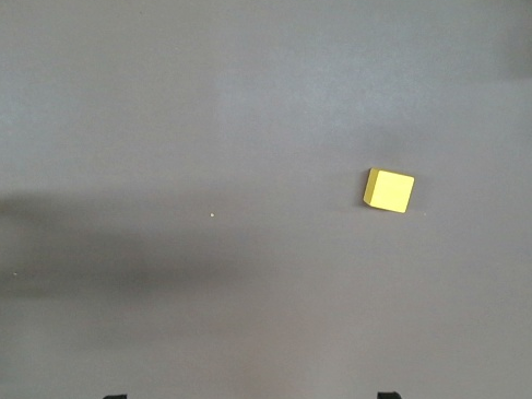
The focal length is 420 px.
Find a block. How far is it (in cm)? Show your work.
Location: (388, 190)
Opposite edges: (365, 185), (409, 196)
Span in the image = √((409 − 365)² + (196 − 185)²) = 45 px
Real span ≈ 6.3 cm
Depth = focal length × real span ÷ span in the image = 420 × 6.3 ÷ 45 = 58.8 cm
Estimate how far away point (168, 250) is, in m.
0.635
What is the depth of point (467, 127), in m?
0.593
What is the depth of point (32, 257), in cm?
63.4
